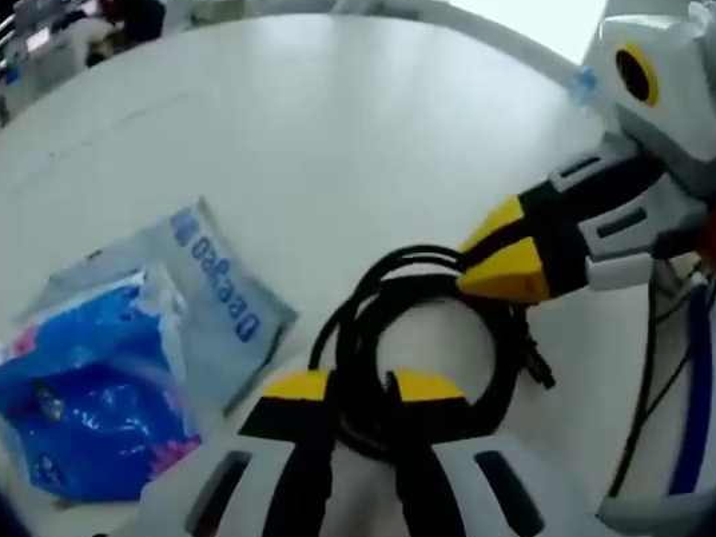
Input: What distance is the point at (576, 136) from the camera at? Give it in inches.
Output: around 17.3 in
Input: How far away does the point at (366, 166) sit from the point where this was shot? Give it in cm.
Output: around 21.3 cm
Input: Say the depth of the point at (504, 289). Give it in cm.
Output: around 12.1 cm
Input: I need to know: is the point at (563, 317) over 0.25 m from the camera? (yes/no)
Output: no
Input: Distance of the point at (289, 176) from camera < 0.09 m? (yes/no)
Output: no
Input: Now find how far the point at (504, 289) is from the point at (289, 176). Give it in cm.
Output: around 15.8 cm
